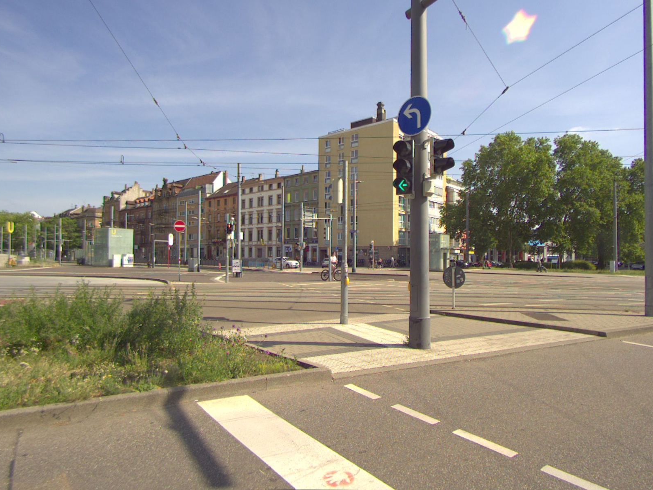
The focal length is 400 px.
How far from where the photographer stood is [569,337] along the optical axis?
7.25m

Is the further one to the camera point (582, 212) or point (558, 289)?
point (582, 212)

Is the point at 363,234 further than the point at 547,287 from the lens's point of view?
Yes

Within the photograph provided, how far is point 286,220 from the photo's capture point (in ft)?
259

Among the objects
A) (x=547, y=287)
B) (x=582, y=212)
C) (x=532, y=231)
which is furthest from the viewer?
(x=532, y=231)

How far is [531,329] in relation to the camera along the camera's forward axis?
807 cm

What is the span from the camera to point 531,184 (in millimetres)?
57219

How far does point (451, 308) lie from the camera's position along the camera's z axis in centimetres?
1048

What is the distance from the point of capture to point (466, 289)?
1783 cm

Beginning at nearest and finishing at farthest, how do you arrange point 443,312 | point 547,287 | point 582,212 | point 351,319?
point 351,319 → point 443,312 → point 547,287 → point 582,212

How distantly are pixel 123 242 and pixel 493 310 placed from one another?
43.9 meters

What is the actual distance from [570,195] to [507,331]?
6647 centimetres

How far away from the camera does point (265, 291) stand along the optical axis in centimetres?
1535

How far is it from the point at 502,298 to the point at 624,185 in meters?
58.3

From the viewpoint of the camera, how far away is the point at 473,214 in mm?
61110

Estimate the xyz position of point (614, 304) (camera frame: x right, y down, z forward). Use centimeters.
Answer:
(898, 177, 1290)

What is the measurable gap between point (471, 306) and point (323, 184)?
6390 centimetres

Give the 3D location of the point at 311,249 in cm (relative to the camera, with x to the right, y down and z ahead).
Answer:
(-296, 83, 7519)

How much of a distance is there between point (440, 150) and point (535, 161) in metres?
56.5

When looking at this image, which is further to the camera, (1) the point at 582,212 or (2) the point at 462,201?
(2) the point at 462,201

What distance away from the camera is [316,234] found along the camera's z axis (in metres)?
74.0

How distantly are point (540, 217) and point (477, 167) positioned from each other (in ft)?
40.9

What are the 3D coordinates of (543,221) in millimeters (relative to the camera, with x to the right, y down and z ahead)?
(32278, -3392, 61321)
